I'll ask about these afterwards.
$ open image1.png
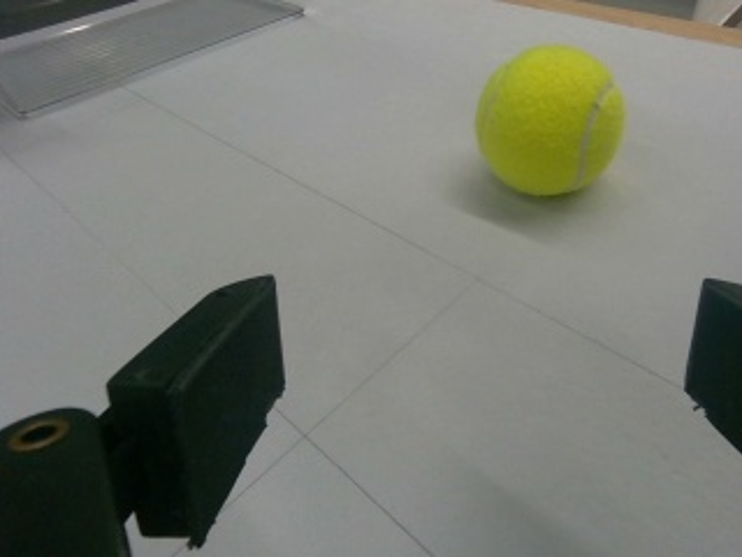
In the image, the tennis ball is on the right.
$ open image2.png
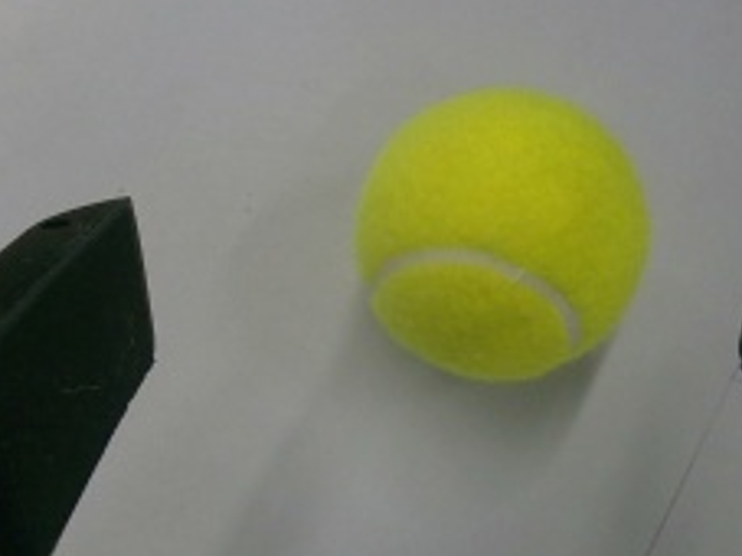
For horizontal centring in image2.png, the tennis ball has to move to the left.
